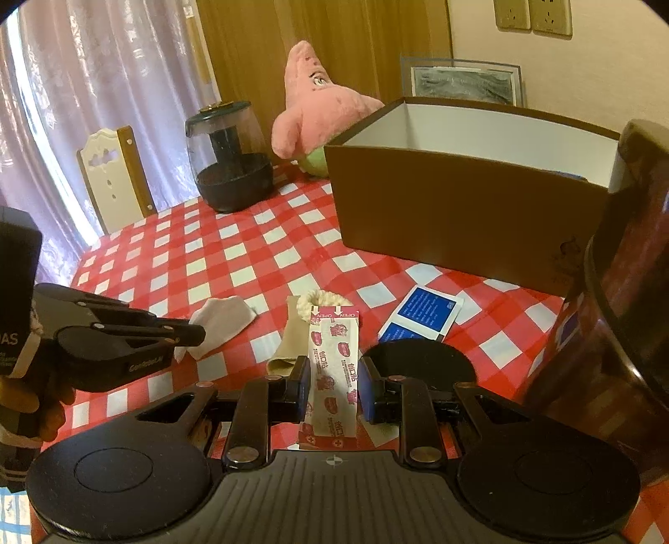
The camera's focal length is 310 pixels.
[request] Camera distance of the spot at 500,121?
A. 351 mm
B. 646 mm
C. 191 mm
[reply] A
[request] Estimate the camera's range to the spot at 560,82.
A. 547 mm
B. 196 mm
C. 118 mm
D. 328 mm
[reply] D
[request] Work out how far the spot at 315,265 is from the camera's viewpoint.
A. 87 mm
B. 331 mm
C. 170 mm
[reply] B
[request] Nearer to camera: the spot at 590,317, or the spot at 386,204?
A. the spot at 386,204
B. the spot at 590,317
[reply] B
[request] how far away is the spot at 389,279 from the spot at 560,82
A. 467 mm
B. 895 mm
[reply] A
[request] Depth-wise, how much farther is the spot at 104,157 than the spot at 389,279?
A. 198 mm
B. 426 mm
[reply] B
